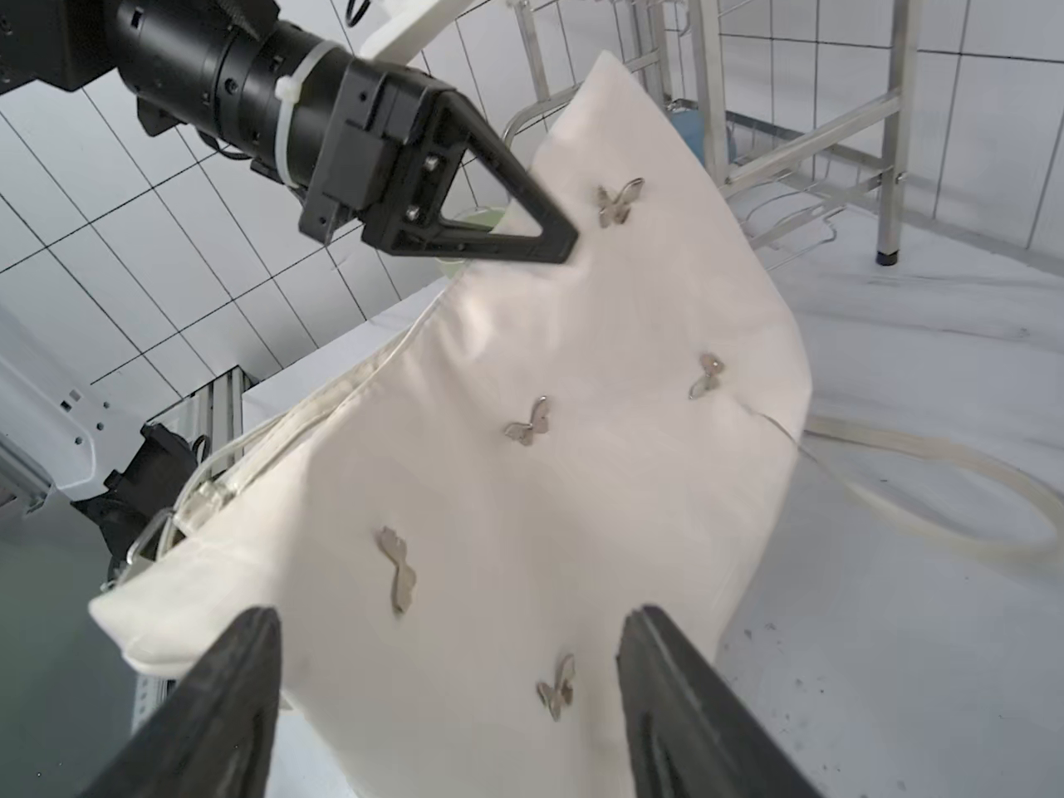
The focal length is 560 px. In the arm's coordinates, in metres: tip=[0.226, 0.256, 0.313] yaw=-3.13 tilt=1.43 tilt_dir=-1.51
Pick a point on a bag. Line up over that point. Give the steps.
Bag: at (613, 509)
Going straight down, the gripper lands: below the image
Error right in the image: about 0.029 m
Error up in the image: about 0.108 m
Image right, in the arm's axes = (cos(yaw), sin(yaw)) = (cos(-3.13), sin(-3.13)) = (-1.000, -0.012)
Image up, in the arm's axes = (-sin(yaw), cos(yaw)) = (0.012, -1.000)
Move = error right * image right + error up * image up = 0.029 * (-1.000, -0.012) + 0.108 * (0.012, -1.000) = (-0.028, -0.108) m
Target = tip + move = (0.226, 0.256) + (-0.028, -0.108) = (0.198, 0.148) m
Distance to move = sqrt((-0.028)^2 + (-0.108)^2) = 0.112 m
Lined up before the move (within 0.02 m)? 0.112 >= 0.02, so no
